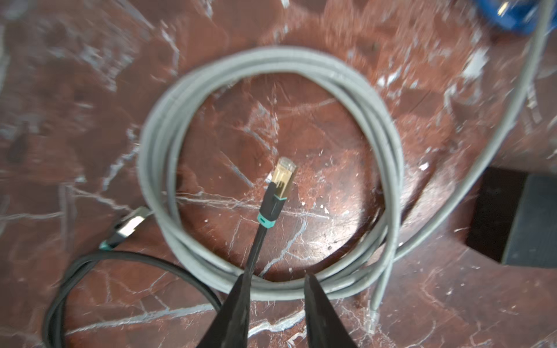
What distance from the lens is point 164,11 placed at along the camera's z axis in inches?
5.51

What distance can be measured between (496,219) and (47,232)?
14.38 inches

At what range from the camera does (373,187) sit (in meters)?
0.162

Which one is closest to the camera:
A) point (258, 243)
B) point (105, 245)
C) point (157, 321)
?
point (258, 243)

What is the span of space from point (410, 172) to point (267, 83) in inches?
5.26

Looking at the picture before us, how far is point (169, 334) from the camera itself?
0.184 m

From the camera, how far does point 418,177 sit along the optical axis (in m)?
0.161

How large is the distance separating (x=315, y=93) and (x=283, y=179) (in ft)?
0.239

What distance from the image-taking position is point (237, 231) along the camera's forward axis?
0.167m

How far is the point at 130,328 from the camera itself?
0.601ft

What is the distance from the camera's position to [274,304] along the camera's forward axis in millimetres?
179

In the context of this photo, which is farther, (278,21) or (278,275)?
(278,275)

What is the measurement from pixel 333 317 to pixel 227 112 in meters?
0.137

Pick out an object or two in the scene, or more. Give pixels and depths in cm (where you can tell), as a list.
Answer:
- grey cable coil (271,60)
- plug (281,177): 11.8 cm

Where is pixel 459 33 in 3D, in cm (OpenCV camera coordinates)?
(13.4, -9.6, 14.4)

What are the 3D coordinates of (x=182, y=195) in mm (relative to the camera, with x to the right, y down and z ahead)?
(-79, 17, 162)

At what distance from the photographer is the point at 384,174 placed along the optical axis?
0.145m

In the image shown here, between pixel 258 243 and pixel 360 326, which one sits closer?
pixel 258 243
